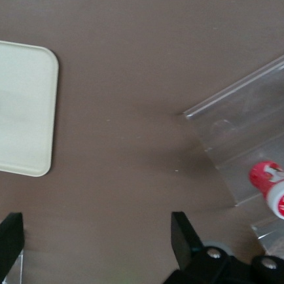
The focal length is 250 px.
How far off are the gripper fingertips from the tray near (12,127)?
417 millimeters

